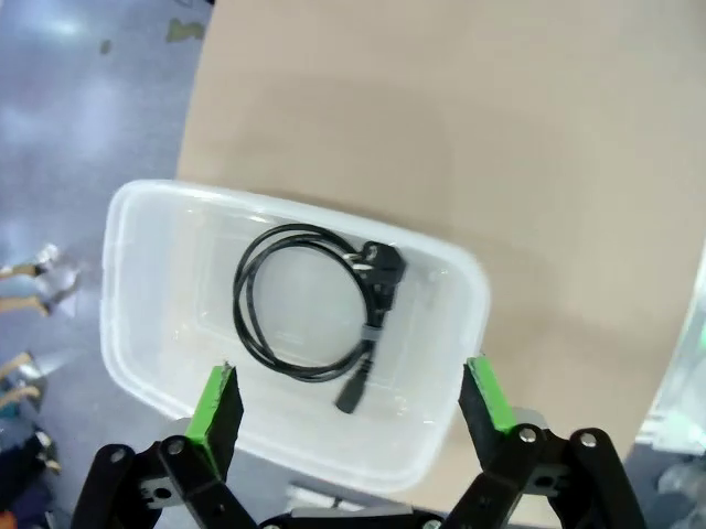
Quick one: depth of pixel <587, 438>?
(A) 0.19 metres
(B) 0.09 metres
(B)
Quick one: depth of pixel <573, 234>?
(A) 0.16 metres
(B) 0.24 metres
(C) 0.50 metres
(D) 0.34 metres
(D)
Quick one: depth of pixel <116, 435>?
(A) 1.74 metres
(B) 0.81 metres
(A)
Quick one: depth of pixel <492, 224>?
(A) 0.77 metres
(B) 0.36 metres
(B)
Quick one: depth of pixel <46, 396>?
(A) 0.56 metres
(B) 1.86 metres
(C) 3.38 metres
(D) 1.02 metres
(B)
Quick one: depth of pixel <307, 214>?
(A) 0.20 metres
(B) 0.14 metres
(C) 0.41 metres
(D) 0.28 metres
(D)
is pixel <128, 292> further away than 0.2 metres from cam
(A) No
(B) Yes
(B)
